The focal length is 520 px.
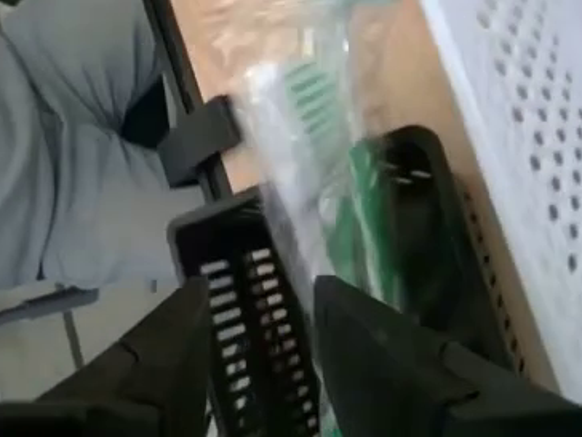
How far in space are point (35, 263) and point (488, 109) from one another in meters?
0.697

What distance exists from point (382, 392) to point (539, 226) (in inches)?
2.05

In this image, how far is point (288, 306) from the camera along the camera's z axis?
21.9 cm

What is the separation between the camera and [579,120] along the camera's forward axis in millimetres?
154

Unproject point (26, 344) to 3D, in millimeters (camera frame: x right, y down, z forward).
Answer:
(-973, 468, 1777)

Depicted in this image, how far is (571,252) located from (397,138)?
0.058m

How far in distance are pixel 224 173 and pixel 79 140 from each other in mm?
527

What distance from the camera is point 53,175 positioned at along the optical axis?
2.176 ft

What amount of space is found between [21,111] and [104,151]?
0.125m

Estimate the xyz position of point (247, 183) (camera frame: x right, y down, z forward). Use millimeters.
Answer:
(-22, -17, 247)

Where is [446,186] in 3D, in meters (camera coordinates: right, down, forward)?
(0.042, -0.009, 0.151)

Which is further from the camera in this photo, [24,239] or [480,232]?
[24,239]

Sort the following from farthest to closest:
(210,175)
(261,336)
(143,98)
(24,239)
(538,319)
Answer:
(143,98)
(24,239)
(210,175)
(261,336)
(538,319)

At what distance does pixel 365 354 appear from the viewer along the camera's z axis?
8.2 cm

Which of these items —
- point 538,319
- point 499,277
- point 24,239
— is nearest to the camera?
point 538,319

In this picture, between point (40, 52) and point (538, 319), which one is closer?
point (538, 319)

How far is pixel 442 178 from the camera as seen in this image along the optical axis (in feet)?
0.496

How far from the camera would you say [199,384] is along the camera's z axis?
0.272 feet

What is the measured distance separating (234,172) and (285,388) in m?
0.102

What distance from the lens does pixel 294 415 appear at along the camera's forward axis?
21.7 centimetres

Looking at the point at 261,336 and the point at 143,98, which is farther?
the point at 143,98

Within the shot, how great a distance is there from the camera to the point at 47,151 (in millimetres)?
658

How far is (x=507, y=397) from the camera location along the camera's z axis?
0.063 metres
